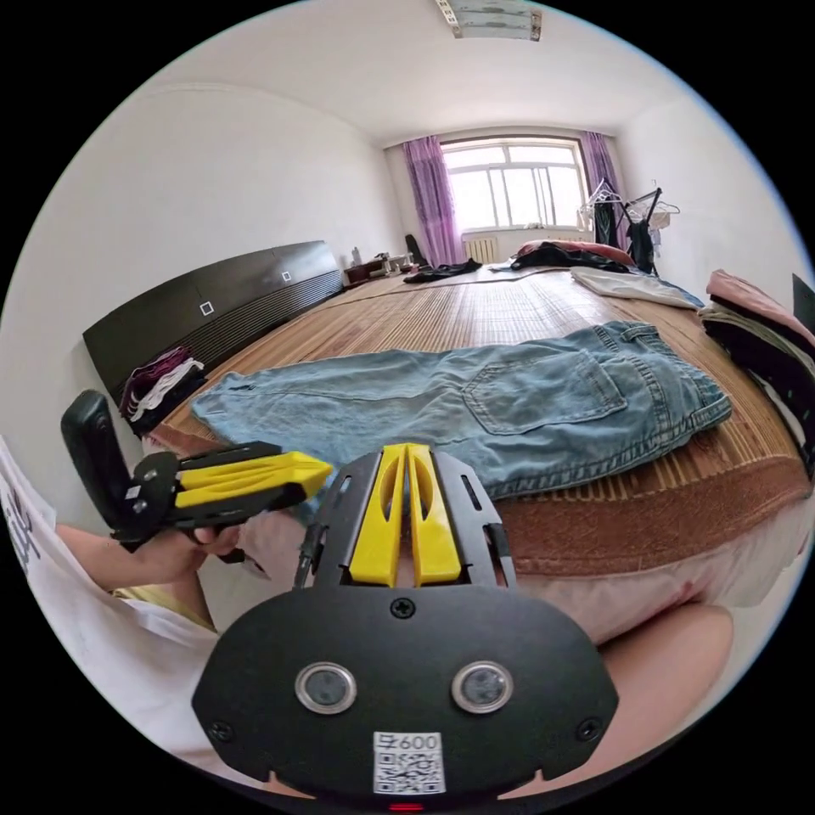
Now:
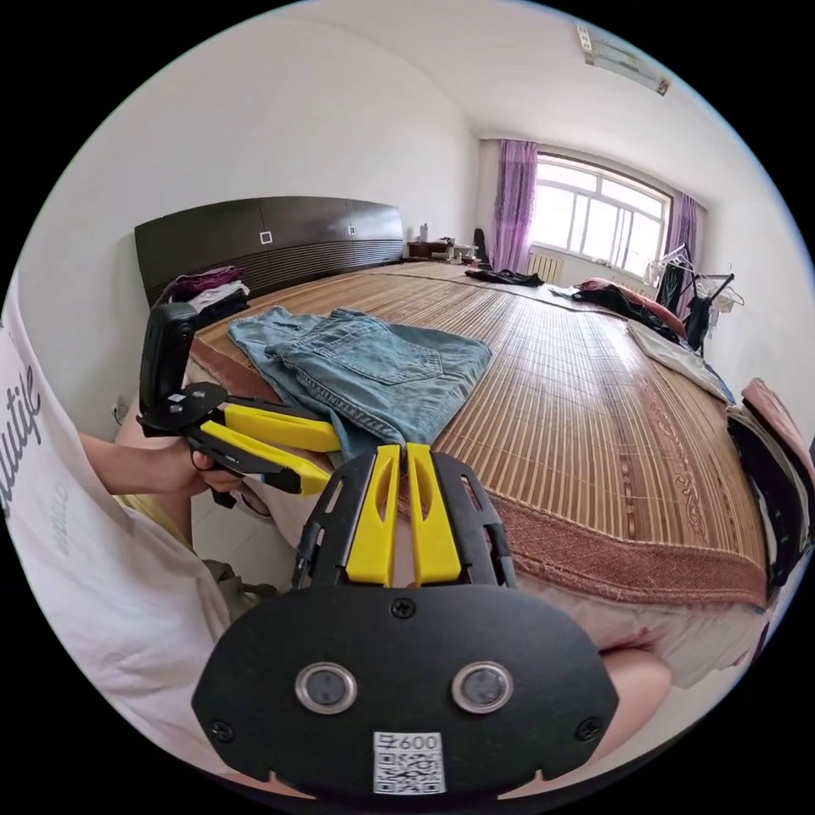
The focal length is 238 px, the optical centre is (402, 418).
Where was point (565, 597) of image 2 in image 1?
[577, 584]
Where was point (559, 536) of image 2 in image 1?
[549, 520]
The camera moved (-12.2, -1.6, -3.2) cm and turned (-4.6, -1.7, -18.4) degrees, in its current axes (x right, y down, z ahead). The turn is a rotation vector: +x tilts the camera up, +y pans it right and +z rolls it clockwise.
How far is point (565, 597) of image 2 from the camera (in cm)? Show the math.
Match in image 1: (577, 584)
Lens distortion: too large to triangulate
Depth by eye: about 31.1 cm
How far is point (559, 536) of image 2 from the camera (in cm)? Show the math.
Match in image 1: (549, 520)
Lens distortion: too large to triangulate
Depth by eye: about 39.7 cm
